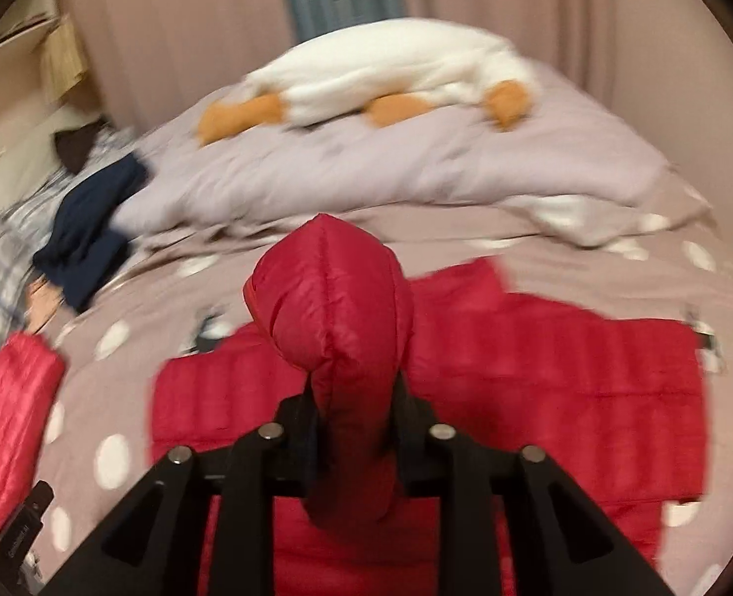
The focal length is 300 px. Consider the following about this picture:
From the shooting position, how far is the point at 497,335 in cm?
21.2

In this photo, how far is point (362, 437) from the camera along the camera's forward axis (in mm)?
101

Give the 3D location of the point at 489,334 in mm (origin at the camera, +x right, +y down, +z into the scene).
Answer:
(93, 28, 213)

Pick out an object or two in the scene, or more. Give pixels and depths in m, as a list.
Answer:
- lilac duvet (381, 162): 0.330 m
- red quilted puffer jacket (529, 369): 0.185 m
- polka-dot bedspread (124, 369): 0.291 m

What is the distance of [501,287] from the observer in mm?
244

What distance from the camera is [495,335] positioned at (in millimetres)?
211

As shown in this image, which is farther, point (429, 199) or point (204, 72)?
point (204, 72)

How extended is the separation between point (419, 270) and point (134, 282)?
1.468 ft

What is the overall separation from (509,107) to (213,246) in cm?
53.9

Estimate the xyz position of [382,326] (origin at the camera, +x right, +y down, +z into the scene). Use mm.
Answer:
(6, 10, 105)

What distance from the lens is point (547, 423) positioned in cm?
16.1

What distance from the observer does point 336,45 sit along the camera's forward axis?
395mm

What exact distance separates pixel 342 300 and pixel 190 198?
42.2cm

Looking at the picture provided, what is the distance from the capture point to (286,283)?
10.7cm

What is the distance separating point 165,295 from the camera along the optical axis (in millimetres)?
357

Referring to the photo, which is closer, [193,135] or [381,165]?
[381,165]

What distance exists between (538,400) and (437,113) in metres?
0.389

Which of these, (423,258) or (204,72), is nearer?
(423,258)
